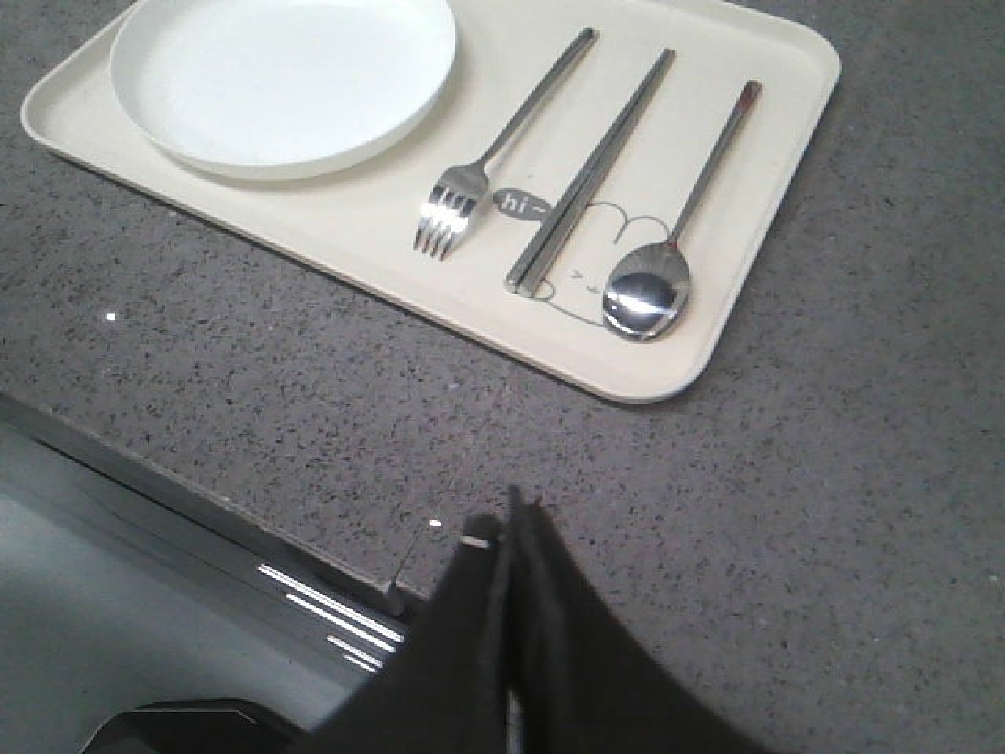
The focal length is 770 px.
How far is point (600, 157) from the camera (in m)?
0.40
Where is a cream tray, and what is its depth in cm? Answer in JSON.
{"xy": [752, 236], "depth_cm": 37.0}
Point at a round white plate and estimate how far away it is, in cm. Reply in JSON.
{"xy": [285, 79], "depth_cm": 42.7}
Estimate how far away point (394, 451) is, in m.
0.32
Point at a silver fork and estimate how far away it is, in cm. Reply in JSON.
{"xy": [479, 164], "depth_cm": 38.1}
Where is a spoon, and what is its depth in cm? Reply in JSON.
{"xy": [668, 258], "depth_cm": 35.0}
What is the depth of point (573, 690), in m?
0.07
